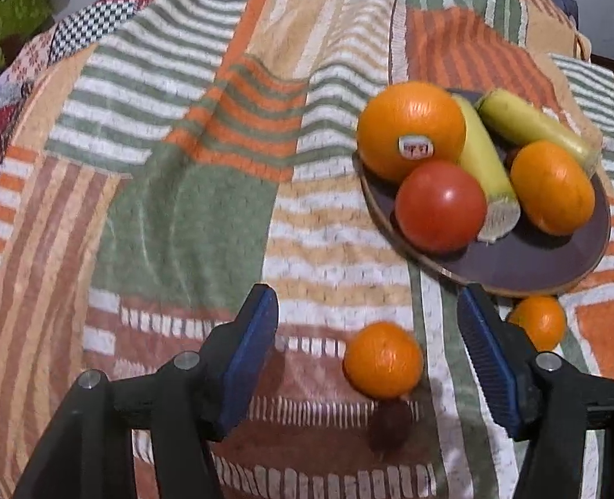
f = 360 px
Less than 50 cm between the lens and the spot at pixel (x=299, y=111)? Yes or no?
yes
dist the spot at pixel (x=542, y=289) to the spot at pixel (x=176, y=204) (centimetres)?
22 cm
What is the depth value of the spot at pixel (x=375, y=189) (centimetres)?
21 cm
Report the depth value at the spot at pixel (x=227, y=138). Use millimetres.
245 mm
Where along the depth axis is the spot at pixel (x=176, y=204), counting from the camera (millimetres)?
209 mm
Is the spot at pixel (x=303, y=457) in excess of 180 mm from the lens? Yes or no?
no
